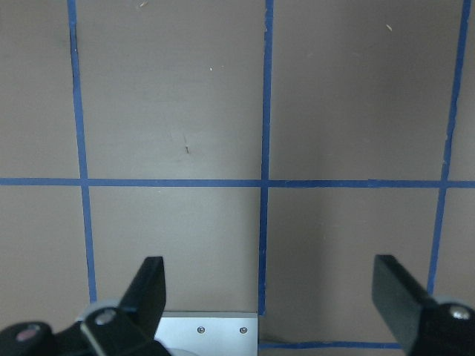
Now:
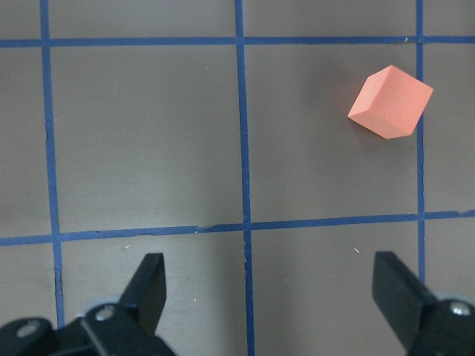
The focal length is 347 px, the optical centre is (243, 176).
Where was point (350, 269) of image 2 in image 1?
[379, 51]
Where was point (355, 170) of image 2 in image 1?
out of view
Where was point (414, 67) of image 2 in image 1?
out of view
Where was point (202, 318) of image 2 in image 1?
[217, 92]
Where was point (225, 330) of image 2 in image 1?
[241, 107]
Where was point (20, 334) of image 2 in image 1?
on the gripper
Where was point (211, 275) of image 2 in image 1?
[228, 45]
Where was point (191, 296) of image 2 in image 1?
[206, 66]
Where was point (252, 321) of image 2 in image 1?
[269, 100]
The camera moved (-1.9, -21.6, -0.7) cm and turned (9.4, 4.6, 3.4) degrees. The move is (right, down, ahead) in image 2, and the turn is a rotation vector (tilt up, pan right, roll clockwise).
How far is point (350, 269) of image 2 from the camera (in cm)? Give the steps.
Same point in image 1: (379, 51)
Lens distortion: small
Without the rotation = (379, 51) rotated by (-9.4, -4.6, -3.4) degrees = (337, 108)
Disparity in y = 108 - 269 = -161 px
Pixels from centre = 108 - 176 = -68 px
Depth = (focal length × move down - pixels from centre × move ahead) / disparity = (347 × (-21.6) - (-68) × (-0.7)) / (-161) = (-7495.2 - 47.6) / (-161) = -7542.8 / (-161) = 46.8 cm
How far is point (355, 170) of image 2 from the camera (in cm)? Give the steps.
Same point in image 1: out of view, so can't triangulate
Estimated depth ≈ 46.3 cm
